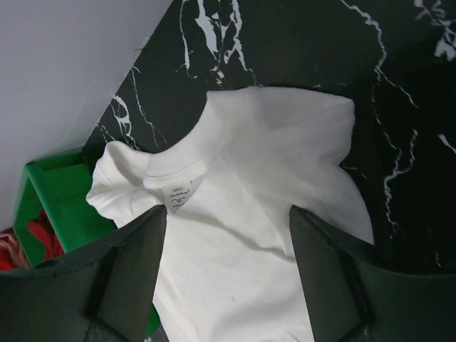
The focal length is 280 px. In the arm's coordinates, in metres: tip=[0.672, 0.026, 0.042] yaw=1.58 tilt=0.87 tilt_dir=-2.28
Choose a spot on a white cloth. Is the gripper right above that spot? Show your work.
White cloth: pixel (263, 151)
Where the gripper would land: (243, 202)
Gap right in the picture ≈ 0.013 m
Gap up in the picture ≈ 0.032 m
Picture right, in the arm's axes = (cos(yaw), sin(yaw)) = (cos(1.58), sin(1.58)) = (-0.009, 1.000)
Picture up, in the arm's axes = (-sin(yaw), cos(yaw)) = (-1.000, -0.009)
Move = gap right * picture right + gap up * picture up = 0.013 * (-0.009, 1.000) + 0.032 * (-1.000, -0.009) = (-0.032, 0.013) m
Goal = tip + move = (0.672, 0.026) + (-0.032, 0.013) = (0.640, 0.039) m
Length of the move = sqrt((-0.032)^2 + 0.013^2) = 0.035 m
Lined up (within 0.02 m)? 0.035 >= 0.02, so no
